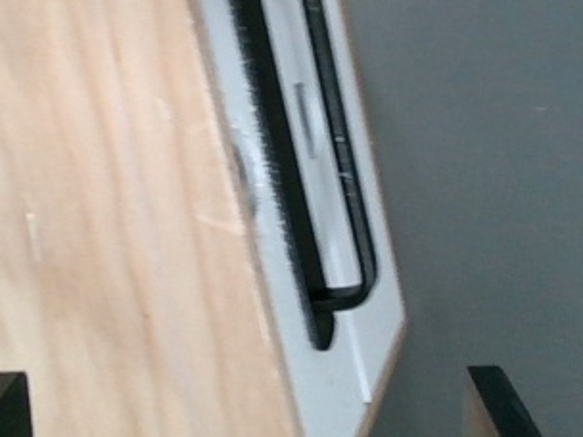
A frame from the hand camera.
Judging by eye, the point at <365, 39> is 462 mm from the camera.
The point at <566, 225> lies at roughly 465 mm from the camera.
Of the point at <81, 52> and the point at <396, 137>, the one nearer the lens is the point at <81, 52>.
In this image, the depth of the handle at pixel <340, 144> is roughly 320 mm.
The Euclidean distance from the point at <365, 39> to the point at <62, 246> measures 237 mm.
